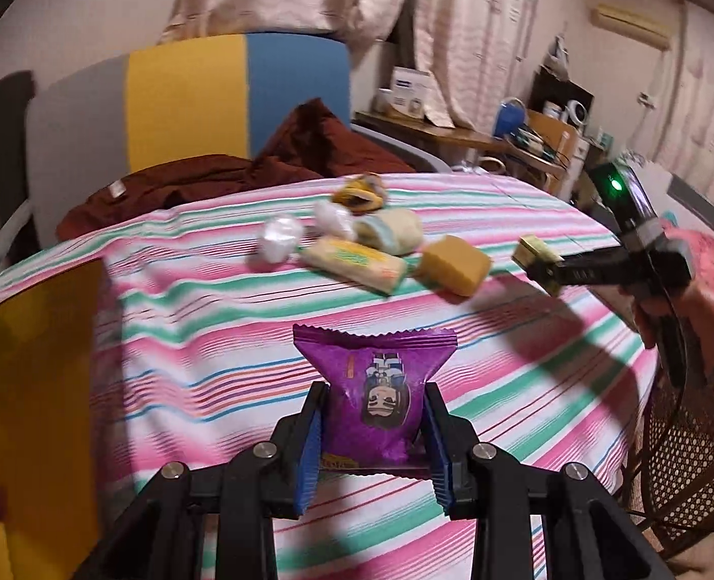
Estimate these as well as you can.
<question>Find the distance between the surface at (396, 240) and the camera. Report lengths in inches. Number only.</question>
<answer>12.6</answer>
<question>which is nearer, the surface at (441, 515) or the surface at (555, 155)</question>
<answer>surface at (441, 515)</answer>
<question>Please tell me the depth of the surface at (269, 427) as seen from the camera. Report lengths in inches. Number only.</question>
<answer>6.7</answer>
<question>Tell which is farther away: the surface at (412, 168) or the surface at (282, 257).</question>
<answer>surface at (412, 168)</answer>
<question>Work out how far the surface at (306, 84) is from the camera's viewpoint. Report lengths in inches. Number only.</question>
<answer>34.2</answer>
